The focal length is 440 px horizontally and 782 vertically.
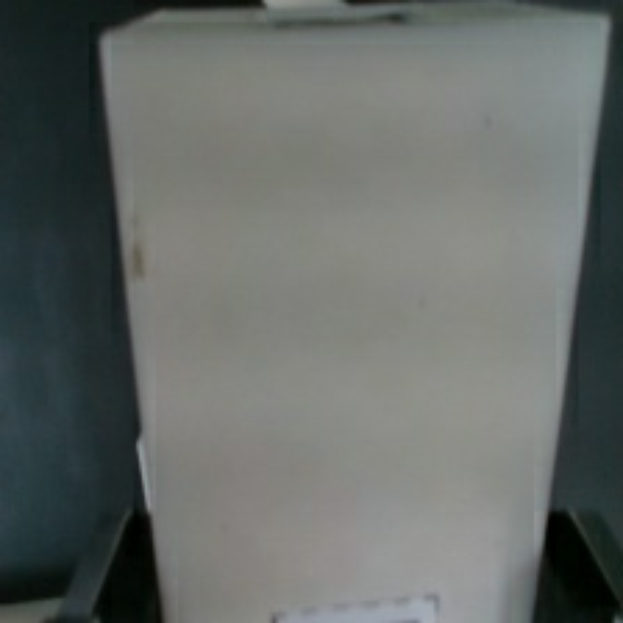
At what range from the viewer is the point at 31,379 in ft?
0.785

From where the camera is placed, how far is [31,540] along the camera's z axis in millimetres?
256

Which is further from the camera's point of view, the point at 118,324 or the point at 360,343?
the point at 118,324

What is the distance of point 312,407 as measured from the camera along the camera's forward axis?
0.211 feet

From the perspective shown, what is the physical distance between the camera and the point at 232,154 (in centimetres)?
5.6

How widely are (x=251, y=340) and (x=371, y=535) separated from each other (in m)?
0.026

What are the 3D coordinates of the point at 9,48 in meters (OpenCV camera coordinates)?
(-0.148, -0.070, 0.211)

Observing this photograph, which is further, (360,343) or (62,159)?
(62,159)

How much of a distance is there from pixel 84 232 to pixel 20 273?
3.7cm

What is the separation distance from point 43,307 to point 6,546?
90 mm

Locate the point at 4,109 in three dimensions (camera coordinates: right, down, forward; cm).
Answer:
(-15.3, -5.4, 21.6)

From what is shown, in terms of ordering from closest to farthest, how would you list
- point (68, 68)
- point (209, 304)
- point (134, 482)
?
point (209, 304), point (68, 68), point (134, 482)

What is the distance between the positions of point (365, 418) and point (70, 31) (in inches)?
8.26

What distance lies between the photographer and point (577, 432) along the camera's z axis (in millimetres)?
259

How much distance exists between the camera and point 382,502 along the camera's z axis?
2.69 inches

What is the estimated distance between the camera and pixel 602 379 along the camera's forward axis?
25.4 cm

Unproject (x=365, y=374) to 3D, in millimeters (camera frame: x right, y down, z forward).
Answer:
(7, 6, 64)

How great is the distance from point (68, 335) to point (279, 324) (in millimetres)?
216

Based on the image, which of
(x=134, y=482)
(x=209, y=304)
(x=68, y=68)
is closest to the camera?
(x=209, y=304)

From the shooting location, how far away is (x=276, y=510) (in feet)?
0.222

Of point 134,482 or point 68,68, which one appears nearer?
point 68,68

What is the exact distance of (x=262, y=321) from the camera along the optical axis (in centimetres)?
6.1
